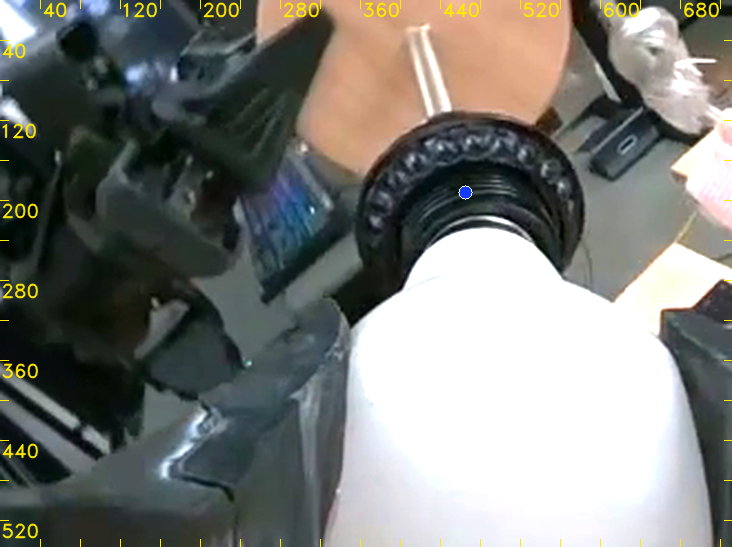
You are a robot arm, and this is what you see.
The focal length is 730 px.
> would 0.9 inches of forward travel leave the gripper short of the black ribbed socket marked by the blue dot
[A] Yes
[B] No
A
